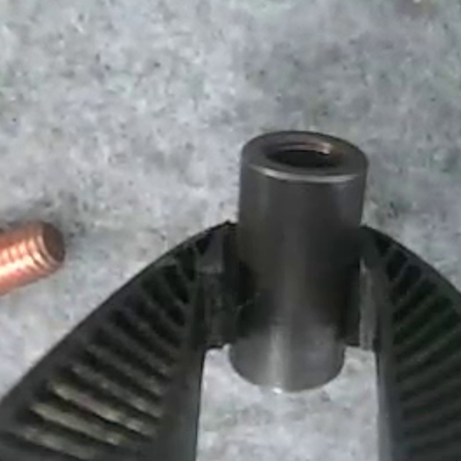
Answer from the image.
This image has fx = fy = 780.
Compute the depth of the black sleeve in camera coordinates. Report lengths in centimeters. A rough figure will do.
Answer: 11 cm.
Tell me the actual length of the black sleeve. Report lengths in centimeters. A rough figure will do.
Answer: 4 cm.
